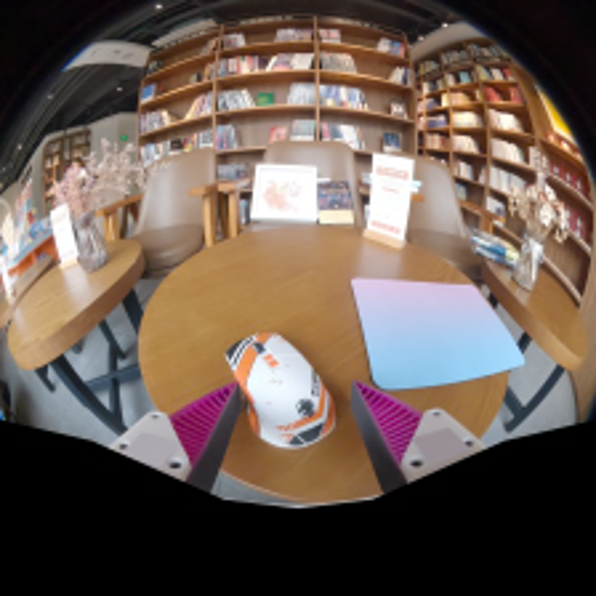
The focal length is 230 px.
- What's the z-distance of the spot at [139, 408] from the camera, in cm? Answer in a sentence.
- The distance from the camera to the spot at [139, 408] is 59.4 cm.
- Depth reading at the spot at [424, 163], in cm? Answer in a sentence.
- The spot at [424, 163] appears at a camera distance of 97.7 cm.
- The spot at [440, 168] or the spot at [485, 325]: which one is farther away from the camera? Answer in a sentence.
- Of the spot at [440, 168] and the spot at [485, 325], the camera is farther from the spot at [440, 168].
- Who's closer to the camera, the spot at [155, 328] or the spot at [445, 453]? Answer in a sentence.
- Measured from the camera, the closer of the spot at [155, 328] and the spot at [445, 453] is the spot at [445, 453].
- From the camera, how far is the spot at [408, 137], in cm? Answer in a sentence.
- The estimated depth of the spot at [408, 137] from the camera is 157.1 cm.
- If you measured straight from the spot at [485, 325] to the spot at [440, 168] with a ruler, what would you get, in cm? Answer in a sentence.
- Going straight from the spot at [485, 325] to the spot at [440, 168] covers 117.2 cm.
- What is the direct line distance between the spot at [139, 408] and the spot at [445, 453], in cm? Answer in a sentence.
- In the real scene, the spot at [139, 408] and the spot at [445, 453] are separated by 87.3 cm, point to point.
